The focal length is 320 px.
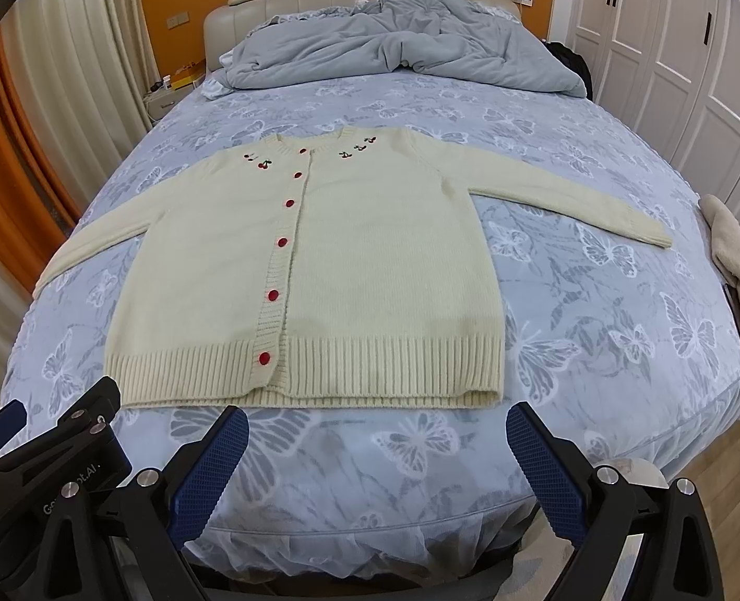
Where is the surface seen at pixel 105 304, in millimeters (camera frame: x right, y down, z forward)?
(-392, -2, 362)

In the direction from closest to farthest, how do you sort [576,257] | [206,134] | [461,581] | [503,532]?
1. [461,581]
2. [503,532]
3. [576,257]
4. [206,134]

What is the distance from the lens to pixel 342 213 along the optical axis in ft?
1.383

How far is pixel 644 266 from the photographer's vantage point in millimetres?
373

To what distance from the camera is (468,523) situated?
0.225 metres

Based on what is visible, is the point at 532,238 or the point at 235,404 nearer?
the point at 235,404

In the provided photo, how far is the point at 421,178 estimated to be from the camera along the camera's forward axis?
1.576 ft

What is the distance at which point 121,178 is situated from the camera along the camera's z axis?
60.4 cm

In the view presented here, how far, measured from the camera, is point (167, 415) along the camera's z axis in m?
0.273

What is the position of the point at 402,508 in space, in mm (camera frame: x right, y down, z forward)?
(26, 172, 229)

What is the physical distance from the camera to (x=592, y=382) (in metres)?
0.273

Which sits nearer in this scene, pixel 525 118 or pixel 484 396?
pixel 484 396

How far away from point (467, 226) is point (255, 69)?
3.280 feet

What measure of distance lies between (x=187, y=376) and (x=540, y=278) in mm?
415

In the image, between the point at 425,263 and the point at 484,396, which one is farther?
the point at 425,263

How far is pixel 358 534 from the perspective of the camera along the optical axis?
0.223 m

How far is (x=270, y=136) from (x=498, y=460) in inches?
26.51

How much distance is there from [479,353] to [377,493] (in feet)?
0.503

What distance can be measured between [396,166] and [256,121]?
0.441m

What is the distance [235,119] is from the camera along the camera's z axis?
0.721 meters

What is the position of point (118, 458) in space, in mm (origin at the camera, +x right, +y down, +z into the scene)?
(-85, 51, 74)

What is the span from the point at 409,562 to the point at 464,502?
88mm

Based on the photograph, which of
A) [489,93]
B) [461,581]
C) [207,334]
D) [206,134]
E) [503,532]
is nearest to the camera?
[461,581]
